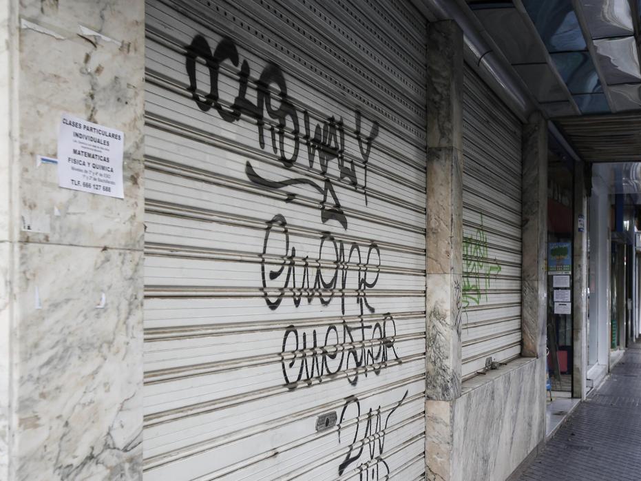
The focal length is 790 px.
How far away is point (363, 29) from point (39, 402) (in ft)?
10.5

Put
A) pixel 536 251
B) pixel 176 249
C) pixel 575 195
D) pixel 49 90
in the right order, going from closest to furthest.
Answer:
pixel 49 90 < pixel 176 249 < pixel 536 251 < pixel 575 195

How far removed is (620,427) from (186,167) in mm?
8868

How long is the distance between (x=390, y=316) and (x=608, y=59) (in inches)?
119

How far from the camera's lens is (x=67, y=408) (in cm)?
213

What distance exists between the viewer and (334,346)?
4134mm

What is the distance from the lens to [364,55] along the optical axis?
181 inches

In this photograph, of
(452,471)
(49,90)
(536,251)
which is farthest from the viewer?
(536,251)

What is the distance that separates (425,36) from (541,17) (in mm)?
813

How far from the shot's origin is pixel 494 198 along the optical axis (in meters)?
7.36

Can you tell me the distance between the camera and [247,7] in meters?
3.40

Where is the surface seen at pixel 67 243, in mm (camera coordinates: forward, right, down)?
(2132, -674, 8)

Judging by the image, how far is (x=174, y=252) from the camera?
113 inches

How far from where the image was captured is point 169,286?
285cm

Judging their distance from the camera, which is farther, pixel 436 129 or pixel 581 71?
pixel 581 71

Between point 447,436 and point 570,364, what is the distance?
7928 mm

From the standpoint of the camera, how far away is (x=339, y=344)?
165 inches

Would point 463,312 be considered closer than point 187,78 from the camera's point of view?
No

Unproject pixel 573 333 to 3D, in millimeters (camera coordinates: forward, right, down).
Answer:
(12098, 3950, 1445)

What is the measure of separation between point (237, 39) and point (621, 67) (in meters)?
4.29

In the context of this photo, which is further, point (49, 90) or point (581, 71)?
point (581, 71)

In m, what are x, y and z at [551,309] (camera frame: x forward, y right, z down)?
(12.93, 3.84, 1.14)

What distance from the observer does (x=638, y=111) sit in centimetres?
808
